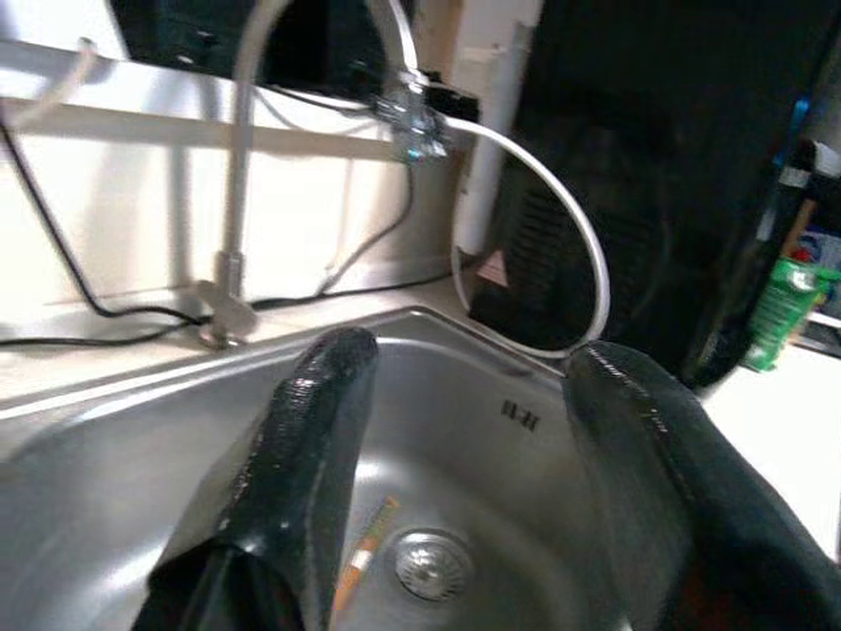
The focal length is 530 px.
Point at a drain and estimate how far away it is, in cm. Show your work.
Pixel: (434, 568)
Edges: (396, 566), (471, 566)
Size in the image = 471 - 396 = 75 px
Physical size ≈ 8.4 cm
Distance from the camera = focal length × physical size / size in the image = 530 × 8.4 / 75 = 59.4 cm
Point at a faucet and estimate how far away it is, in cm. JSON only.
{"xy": [401, 108], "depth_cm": 34.3}
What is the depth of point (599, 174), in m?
0.567
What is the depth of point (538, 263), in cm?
63.7
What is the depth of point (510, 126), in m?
0.630
